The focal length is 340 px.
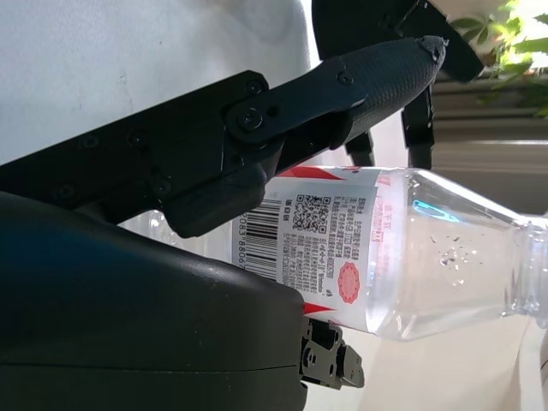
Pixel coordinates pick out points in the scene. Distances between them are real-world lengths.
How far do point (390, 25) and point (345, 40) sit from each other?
0.112 feet

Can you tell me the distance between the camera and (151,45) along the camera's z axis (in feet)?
0.49

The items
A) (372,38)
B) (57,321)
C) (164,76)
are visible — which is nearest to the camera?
(57,321)

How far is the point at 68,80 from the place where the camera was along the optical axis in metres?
0.12

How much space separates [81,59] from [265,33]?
0.13 meters

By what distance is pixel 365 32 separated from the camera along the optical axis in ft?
0.74

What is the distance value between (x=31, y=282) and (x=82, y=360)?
0.01 meters

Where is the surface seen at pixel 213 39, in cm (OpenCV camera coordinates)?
(-3.6, -9.0, 18.1)

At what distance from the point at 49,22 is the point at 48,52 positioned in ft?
0.03

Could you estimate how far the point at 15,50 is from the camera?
10.6 cm

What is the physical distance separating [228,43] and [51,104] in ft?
0.35

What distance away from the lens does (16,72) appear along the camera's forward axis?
0.352ft

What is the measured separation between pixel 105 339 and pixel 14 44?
0.11 meters

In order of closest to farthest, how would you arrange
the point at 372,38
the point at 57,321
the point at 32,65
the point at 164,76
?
the point at 57,321 < the point at 32,65 < the point at 164,76 < the point at 372,38

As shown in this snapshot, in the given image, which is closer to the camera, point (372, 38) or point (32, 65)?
point (32, 65)

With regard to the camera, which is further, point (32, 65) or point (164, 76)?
point (164, 76)

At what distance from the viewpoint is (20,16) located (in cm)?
10.7

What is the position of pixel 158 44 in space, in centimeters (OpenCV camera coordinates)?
(-5.5, -7.3, 15.2)

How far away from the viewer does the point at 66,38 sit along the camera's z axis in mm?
118

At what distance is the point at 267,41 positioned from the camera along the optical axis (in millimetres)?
223

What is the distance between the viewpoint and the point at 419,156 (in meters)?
0.31

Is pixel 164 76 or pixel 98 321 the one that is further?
pixel 164 76

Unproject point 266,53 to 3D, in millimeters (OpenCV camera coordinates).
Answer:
(-10, -101, 223)
